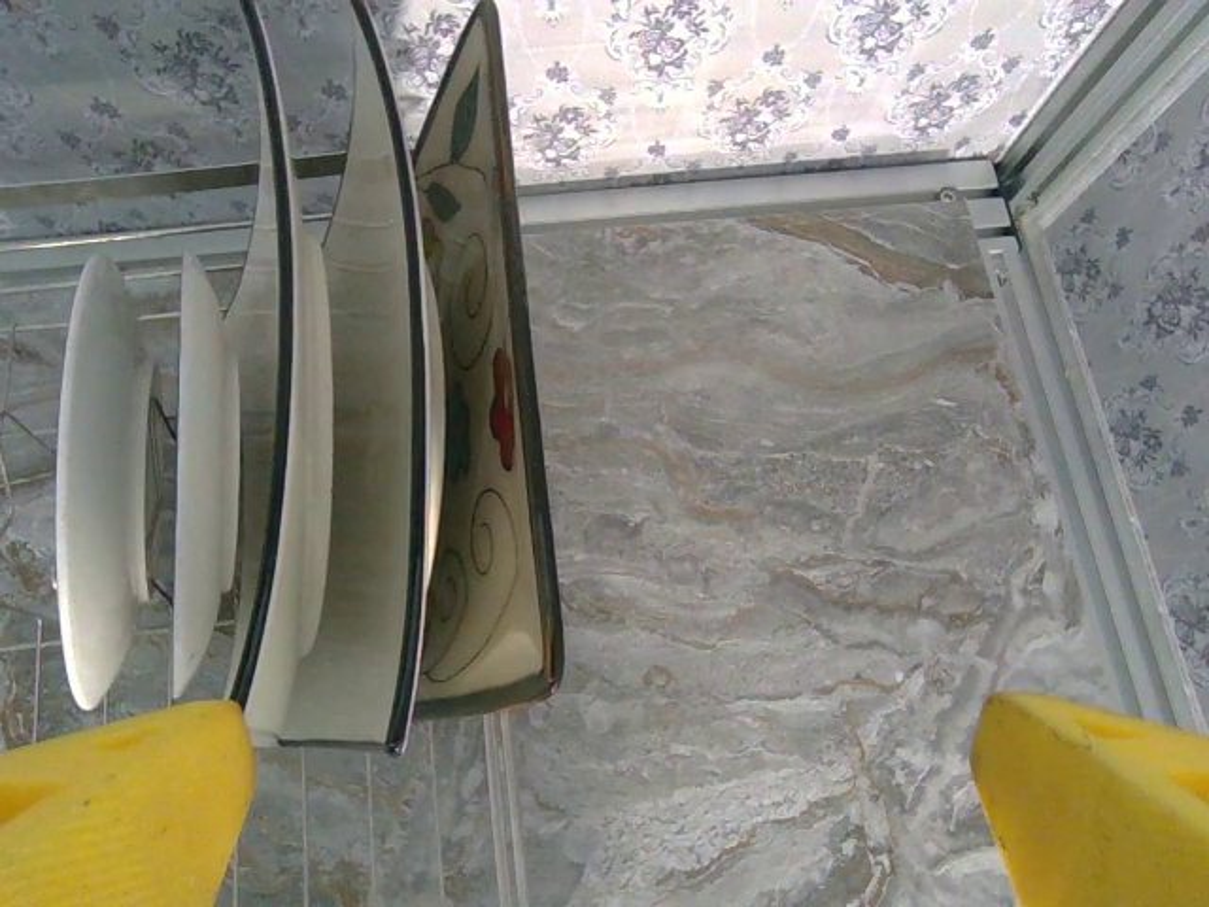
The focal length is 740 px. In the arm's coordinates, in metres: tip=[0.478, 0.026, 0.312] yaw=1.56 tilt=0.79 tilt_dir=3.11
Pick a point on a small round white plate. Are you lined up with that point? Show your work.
Small round white plate: at (106, 369)
Spot straight below the gripper: (604, 722)
Offset right in the image ≈ -0.166 m
Offset up in the image ≈ 0.115 m
Image right, in the arm's axes = (cos(yaw), sin(yaw)) = (cos(1.56), sin(1.56)) = (0.011, 1.000)
Image up, in the arm's axes = (-sin(yaw), cos(yaw)) = (-1.000, 0.011)
Move = offset right × image right + offset up × image up = -0.166 × (0.011, 1.000) + 0.115 × (-1.000, 0.011) = (-0.117, -0.165) m
New position = tip + move = (0.478, 0.026) + (-0.117, -0.165) = (0.361, -0.139) m
Distance to move = √((-0.117)² + (-0.165)²) = 0.202 m
Lined up (within 0.02 m)? 0.202 ≥ 0.02, so no
